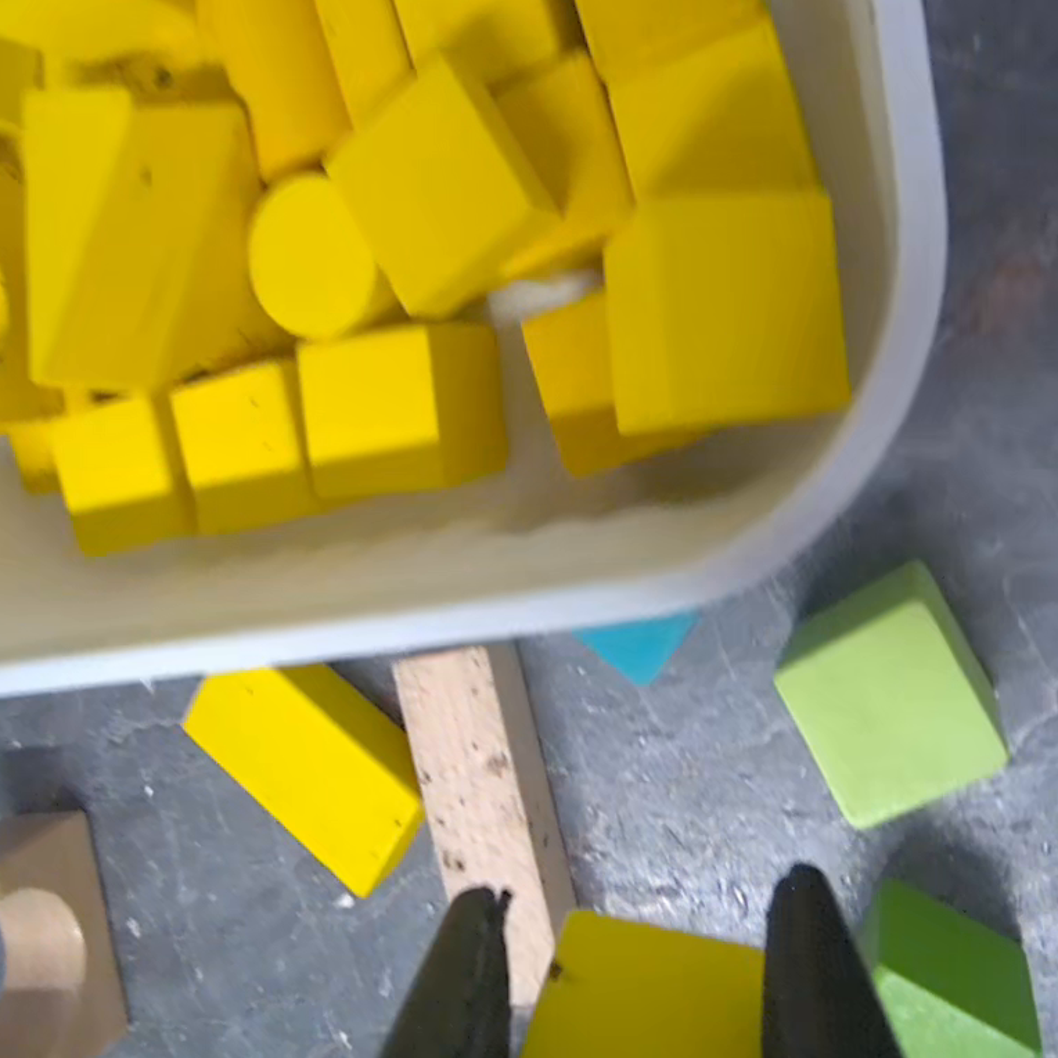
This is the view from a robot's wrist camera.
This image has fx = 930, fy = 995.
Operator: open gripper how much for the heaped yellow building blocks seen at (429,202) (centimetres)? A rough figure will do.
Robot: 3
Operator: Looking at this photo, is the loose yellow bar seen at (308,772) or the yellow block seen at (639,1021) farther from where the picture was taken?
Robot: loose yellow bar
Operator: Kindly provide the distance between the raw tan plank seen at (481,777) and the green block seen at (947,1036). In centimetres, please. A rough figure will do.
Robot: 10
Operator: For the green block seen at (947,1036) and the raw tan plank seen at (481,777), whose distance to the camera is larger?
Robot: raw tan plank
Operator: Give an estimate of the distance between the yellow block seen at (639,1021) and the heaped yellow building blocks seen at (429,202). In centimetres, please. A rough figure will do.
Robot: 13
